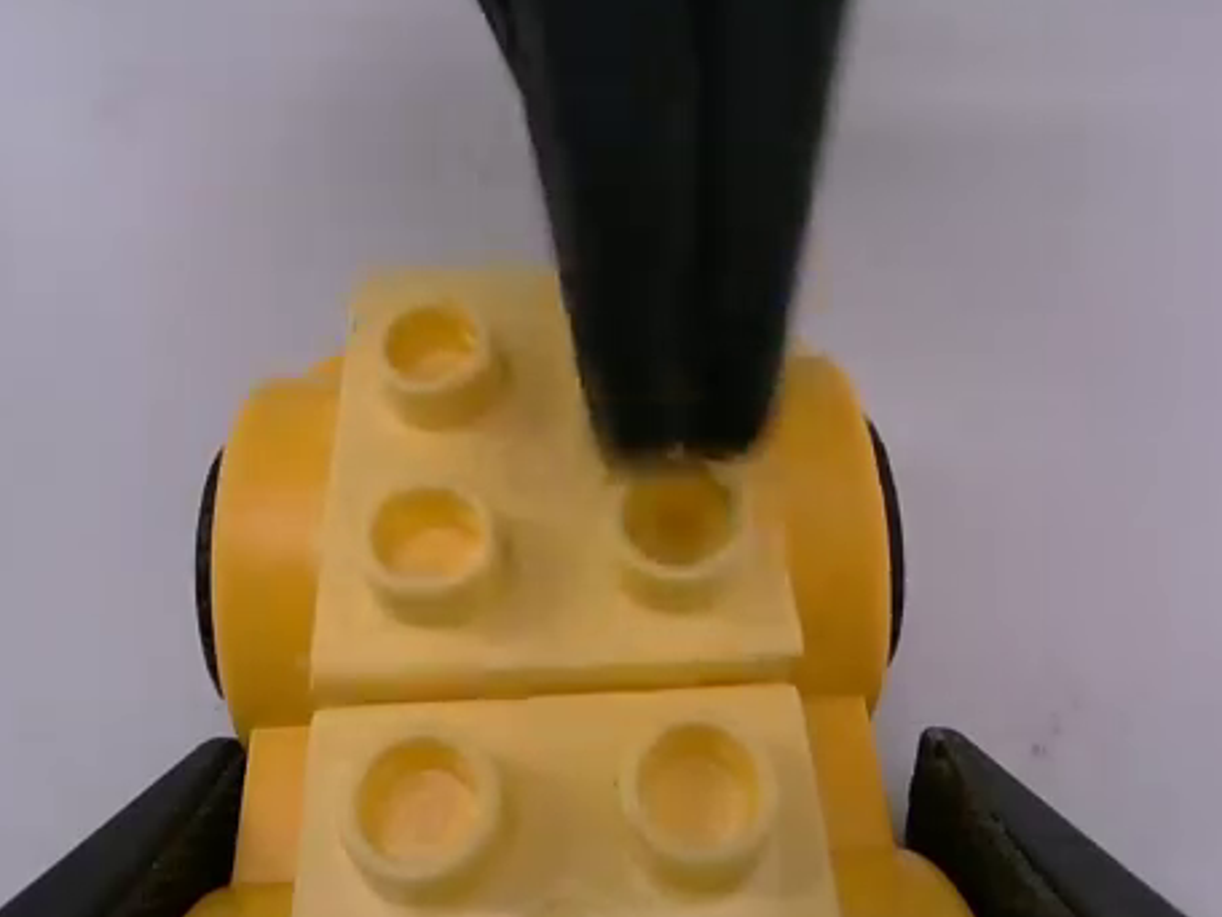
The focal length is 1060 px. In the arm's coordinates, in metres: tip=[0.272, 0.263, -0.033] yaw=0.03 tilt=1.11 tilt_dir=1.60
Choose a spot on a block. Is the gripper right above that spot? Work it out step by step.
Block: at (556, 867)
Going straight down, the gripper lands at: (581, 797)
Gap right in the picture ~ -0.001 m
Gap up in the picture ~ -0.014 m
Picture right, in the arm's axes = (cos(yaw), sin(yaw)) = (cos(0.03), sin(0.03)) = (1.000, 0.030)
Picture up, in the arm's axes = (-sin(yaw), cos(yaw)) = (-0.030, 1.000)
Move = gap right * picture right + gap up * picture up = -0.001 * (1.000, 0.030) + (-0.014) * (-0.030, 1.000) = (-0.001, -0.014) m
Target = tip + move = (0.272, 0.263) + (-0.001, -0.014) = (0.271, 0.249) m
Length of the move = sqrt((-0.001)**2 + (-0.014)**2) = 0.014 m
Lined up (within 0.02 m)? 0.014 < 0.02, so yes
